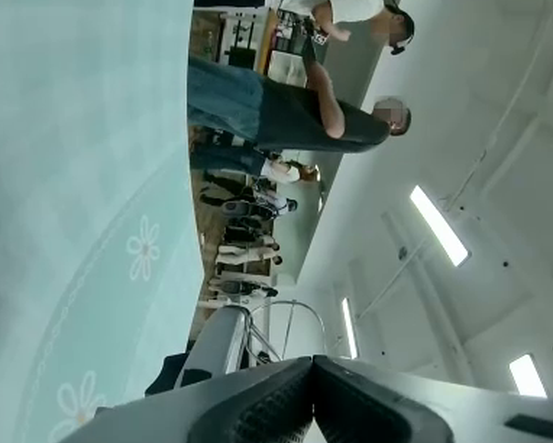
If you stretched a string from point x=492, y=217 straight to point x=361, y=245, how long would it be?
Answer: 270 cm.
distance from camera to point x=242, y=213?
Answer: 324 cm.
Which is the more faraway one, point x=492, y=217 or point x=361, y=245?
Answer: Point x=361, y=245.
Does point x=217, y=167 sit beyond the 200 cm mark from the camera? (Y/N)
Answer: Y.
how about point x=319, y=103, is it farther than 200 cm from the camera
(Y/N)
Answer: N.
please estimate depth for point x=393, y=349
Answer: 303 cm.
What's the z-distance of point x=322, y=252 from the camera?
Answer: 467 cm.
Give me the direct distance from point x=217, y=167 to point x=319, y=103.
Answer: 191 cm.
